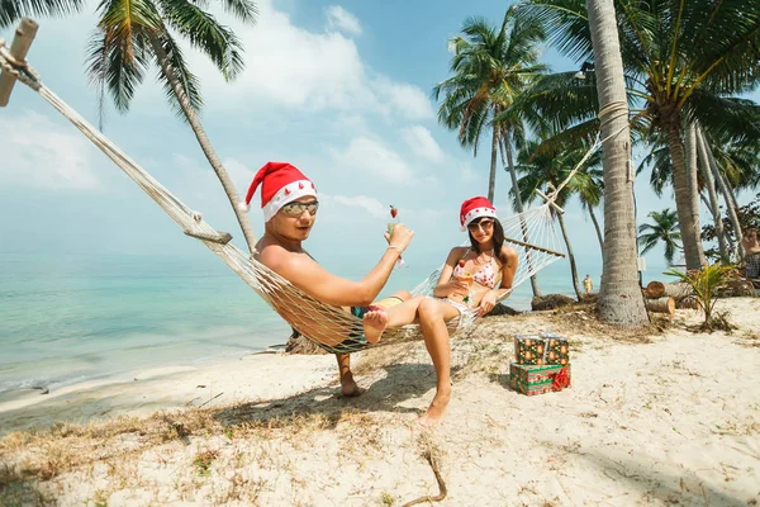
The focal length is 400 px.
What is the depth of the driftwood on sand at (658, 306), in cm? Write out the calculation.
Edge pixels: (645, 305), (675, 305)
True span: about 31.3 cm
Span in pixels = 675 - 645 = 30 px
Depth = focal length * true span / span in pixels = 400 * 31.3 / 30 = 417.3 cm
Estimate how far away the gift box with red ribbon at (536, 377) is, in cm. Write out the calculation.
Edge pixels: (509, 376), (571, 379)
True span: about 36.4 cm
Span in pixels = sqrt((571 - 509)^2 + (379 - 376)^2) = 62 px
Depth = focal length * true span / span in pixels = 400 * 36.4 / 62 = 234.8 cm
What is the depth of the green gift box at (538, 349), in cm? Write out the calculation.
Edge pixels: (514, 348), (569, 349)
True span: about 32.8 cm
Span in pixels = sqrt((569 - 514)^2 + (349 - 348)^2) = 55 px
Depth = focal length * true span / span in pixels = 400 * 32.8 / 55 = 238.5 cm
